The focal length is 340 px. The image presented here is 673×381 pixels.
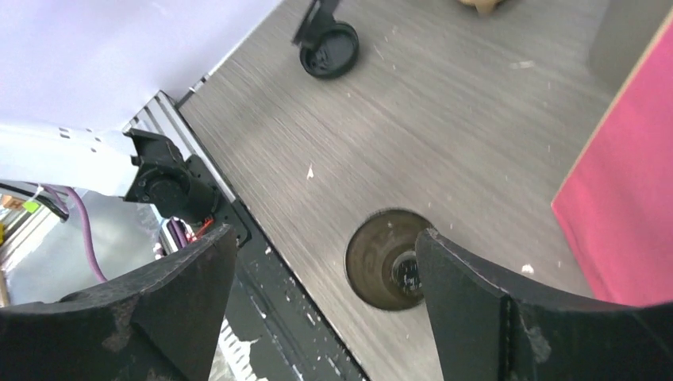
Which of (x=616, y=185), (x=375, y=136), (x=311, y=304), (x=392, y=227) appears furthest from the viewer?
(x=375, y=136)

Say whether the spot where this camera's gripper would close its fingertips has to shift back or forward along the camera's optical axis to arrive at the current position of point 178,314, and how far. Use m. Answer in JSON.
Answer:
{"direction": "back", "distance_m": 0.055}

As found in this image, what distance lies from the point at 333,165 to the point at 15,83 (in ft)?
1.729

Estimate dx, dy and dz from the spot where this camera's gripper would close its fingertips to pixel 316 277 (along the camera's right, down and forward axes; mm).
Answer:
(-16, 82, 267)

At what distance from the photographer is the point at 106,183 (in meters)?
0.374

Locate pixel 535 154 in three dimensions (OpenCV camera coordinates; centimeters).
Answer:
(21.7, -4.3, 36.5)

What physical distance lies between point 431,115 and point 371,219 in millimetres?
192

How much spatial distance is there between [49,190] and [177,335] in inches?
30.90

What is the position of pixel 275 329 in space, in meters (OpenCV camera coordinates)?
(-0.068, 0.162, 0.412)

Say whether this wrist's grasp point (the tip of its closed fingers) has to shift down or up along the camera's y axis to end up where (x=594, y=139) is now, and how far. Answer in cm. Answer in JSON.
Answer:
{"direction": "up", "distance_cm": 5.2}

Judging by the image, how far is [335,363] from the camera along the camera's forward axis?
372 mm

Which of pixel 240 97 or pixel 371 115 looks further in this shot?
pixel 240 97

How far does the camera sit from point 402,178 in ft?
1.363

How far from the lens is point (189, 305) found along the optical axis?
10.1 centimetres

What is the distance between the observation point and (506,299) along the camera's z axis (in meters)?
0.075

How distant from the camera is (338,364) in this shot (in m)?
0.370

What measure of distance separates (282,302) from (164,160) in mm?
222

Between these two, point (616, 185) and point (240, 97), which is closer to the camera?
point (616, 185)

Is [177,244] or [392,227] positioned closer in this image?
[392,227]

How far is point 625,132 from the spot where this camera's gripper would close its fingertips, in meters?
0.162

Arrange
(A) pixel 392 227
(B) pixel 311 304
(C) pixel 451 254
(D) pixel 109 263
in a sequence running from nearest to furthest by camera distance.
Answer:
1. (C) pixel 451 254
2. (A) pixel 392 227
3. (B) pixel 311 304
4. (D) pixel 109 263

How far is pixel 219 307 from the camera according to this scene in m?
0.128

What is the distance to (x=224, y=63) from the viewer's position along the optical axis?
63.5 cm

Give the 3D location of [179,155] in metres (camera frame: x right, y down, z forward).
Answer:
(-0.196, -0.051, 0.440)

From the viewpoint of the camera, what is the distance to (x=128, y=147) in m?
0.387

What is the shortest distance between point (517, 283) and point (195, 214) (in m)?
0.456

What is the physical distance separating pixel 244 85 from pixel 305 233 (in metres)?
0.304
